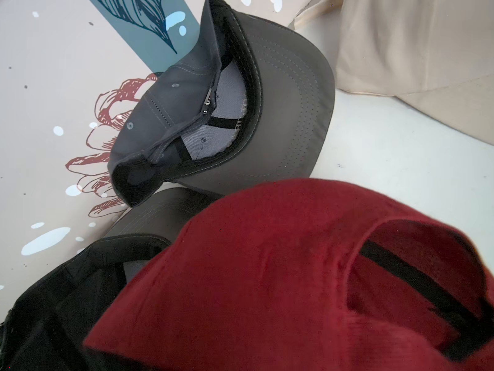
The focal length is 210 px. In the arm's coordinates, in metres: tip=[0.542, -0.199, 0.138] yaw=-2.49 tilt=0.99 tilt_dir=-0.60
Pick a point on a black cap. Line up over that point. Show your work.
Black cap: at (55, 304)
Where the gripper would land: (279, 293)
Error right in the picture ≈ -0.237 m
Error up in the picture ≈ -0.010 m
Picture right, in the arm's axes = (cos(yaw), sin(yaw)) = (cos(-2.49), sin(-2.49)) = (-0.795, -0.606)
Picture up, in the arm's axes = (-sin(yaw), cos(yaw)) = (0.606, -0.795)
Move = error right * picture right + error up * picture up = -0.237 * (-0.795, -0.606) + (-0.010) * (0.606, -0.795) = (0.182, 0.152) m
Target = tip + move = (0.542, -0.199) + (0.182, 0.152) = (0.724, -0.047) m
Length of the move = sqrt(0.182^2 + 0.152^2) = 0.237 m
Lined up before moving (within 0.02 m)? 0.237 >= 0.02, so no
